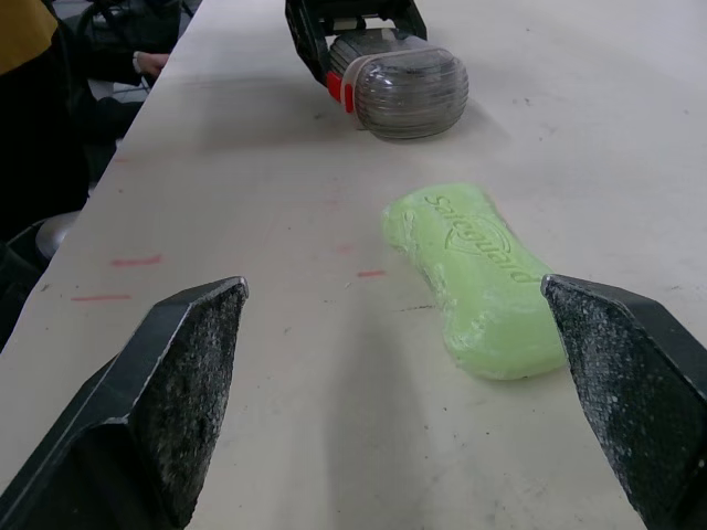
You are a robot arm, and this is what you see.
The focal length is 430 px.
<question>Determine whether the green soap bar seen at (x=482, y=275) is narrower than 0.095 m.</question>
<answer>yes</answer>
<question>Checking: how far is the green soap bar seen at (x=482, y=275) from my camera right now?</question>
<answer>14.5 cm</answer>
